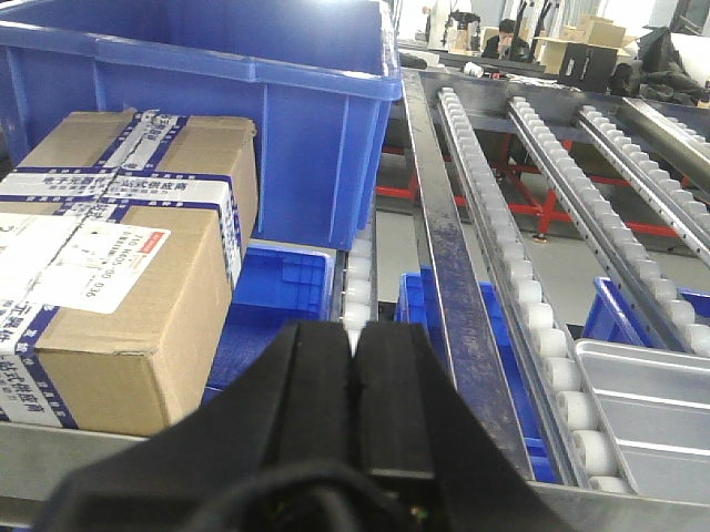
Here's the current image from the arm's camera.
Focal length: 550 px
Calculate the distance from the cardboard box near (123, 266) to the surface at (402, 399). Reply in plain English.
=> It comes to 24.7 cm.
what depth is the surface at (402, 399) at
Reply in plain English.
=> It's about 9.0 cm away.
Could you work out the distance between the surface at (510, 118) and the surface at (304, 344)? Reply in plain English.
=> 109.9 cm
